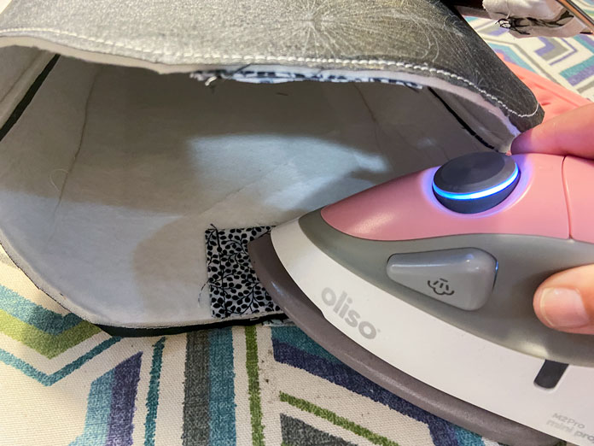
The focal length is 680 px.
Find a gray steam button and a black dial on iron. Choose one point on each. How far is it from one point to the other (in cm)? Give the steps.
Gray steam button: pixel (447, 275), depth ≈ 20.4 cm
Black dial on iron: pixel (475, 181), depth ≈ 19.7 cm
Offset in the image plane ≈ 2.9 cm
Depth offset = 20.4 − 19.7 = 0.7 cm
Total distance = √(offset in the image plane² + depth offset²) = √(2.9² + 0.7²) = 3.0 cm
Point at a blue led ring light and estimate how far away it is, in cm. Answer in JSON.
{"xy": [480, 192], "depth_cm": 19.6}
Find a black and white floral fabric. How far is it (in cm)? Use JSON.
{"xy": [235, 273], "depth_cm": 25.9}
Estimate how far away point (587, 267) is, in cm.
18.9
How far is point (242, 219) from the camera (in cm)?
27.6
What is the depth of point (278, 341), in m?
0.250
